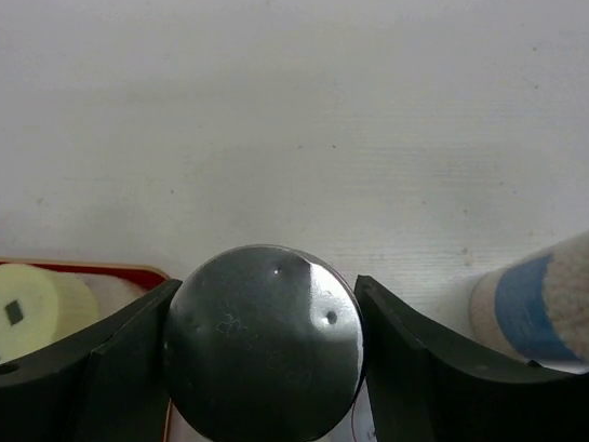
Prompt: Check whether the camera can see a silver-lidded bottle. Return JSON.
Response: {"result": true}

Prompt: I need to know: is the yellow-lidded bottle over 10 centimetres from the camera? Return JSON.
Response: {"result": true}

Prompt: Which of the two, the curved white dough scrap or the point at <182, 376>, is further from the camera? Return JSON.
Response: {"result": null}

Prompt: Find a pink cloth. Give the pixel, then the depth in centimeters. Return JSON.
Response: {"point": null, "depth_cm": null}

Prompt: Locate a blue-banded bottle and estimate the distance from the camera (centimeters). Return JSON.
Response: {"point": [533, 319], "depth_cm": 18.8}

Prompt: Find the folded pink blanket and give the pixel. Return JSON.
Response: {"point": null}

